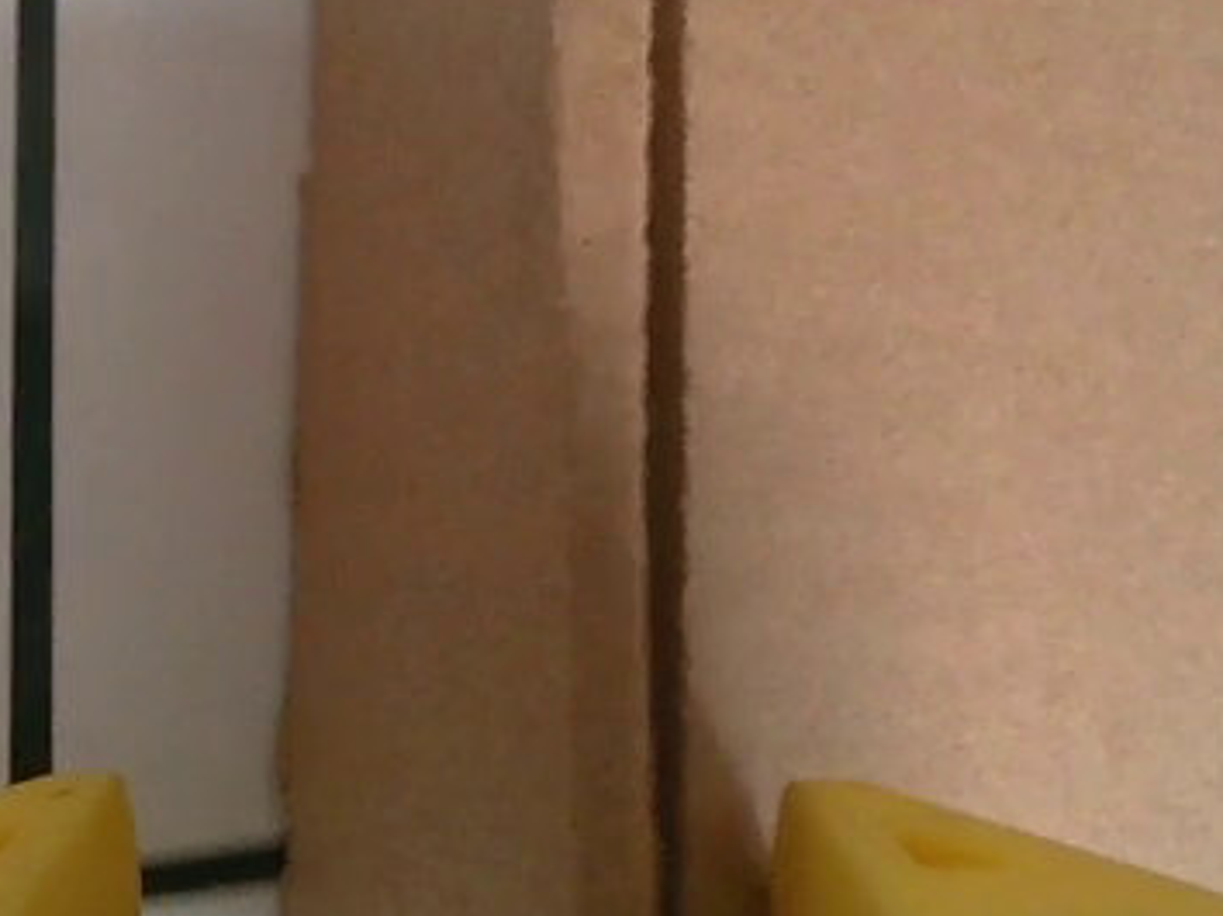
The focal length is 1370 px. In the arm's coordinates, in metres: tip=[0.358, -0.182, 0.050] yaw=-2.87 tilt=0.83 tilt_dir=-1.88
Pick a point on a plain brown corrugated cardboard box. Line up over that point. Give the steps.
Plain brown corrugated cardboard box: at (927, 174)
Where the gripper would land: (452, 844)
Gap right in the image ≈ 0.039 m
Gap up in the image ≈ 0.051 m
Image right, in the arm's axes = (cos(yaw), sin(yaw)) = (cos(-2.87), sin(-2.87)) = (-0.963, -0.268)
Image up, in the arm's axes = (-sin(yaw), cos(yaw)) = (0.268, -0.963)
Move = gap right × image right + gap up × image up = 0.039 × (-0.963, -0.268) + 0.051 × (0.268, -0.963) = (-0.024, -0.060) m
Goal = tip + move = (0.358, -0.182) + (-0.024, -0.060) = (0.334, -0.242) m
Distance to move = √((-0.024)² + (-0.060)²) = 0.065 m
Already lined up (within 0.02 m)? 0.065 ≥ 0.02, so no
